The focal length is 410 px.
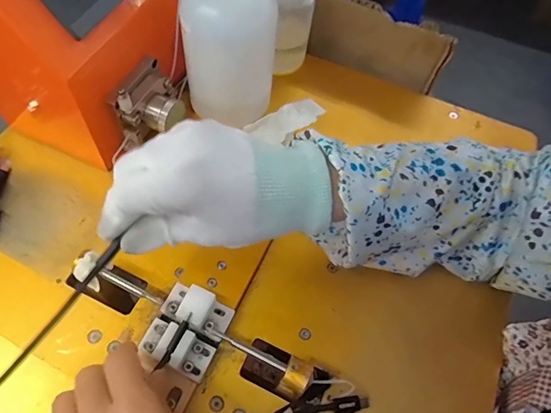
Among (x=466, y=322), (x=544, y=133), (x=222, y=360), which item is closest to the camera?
(x=222, y=360)

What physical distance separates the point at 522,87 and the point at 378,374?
1.400 metres

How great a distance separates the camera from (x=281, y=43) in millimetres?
445

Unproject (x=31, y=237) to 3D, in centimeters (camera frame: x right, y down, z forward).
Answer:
(-20.7, 2.6, 33.8)

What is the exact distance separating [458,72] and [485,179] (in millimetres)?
1276

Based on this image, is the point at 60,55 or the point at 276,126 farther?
the point at 276,126

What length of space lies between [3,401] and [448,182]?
33.5 centimetres

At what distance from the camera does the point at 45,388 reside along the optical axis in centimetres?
28.0

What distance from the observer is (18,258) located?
0.325m

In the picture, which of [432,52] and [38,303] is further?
[432,52]

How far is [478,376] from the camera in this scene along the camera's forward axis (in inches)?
12.53

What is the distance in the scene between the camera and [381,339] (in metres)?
0.326

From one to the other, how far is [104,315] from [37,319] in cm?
5.0

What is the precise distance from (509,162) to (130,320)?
0.297 meters

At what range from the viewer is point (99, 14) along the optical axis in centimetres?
29.7

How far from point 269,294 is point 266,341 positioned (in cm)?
3.6

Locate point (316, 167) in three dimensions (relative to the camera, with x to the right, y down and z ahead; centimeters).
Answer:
(2.3, -2.2, 23.7)

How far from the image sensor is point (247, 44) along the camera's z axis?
1.115ft

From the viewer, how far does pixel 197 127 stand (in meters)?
0.224

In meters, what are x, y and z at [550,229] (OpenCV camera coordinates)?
(0.174, 0.015, 0.274)

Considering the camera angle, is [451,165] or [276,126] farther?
[276,126]

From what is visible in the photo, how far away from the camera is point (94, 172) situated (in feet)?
1.206

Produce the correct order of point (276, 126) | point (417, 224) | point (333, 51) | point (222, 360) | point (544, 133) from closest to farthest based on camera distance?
point (417, 224) → point (222, 360) → point (276, 126) → point (333, 51) → point (544, 133)
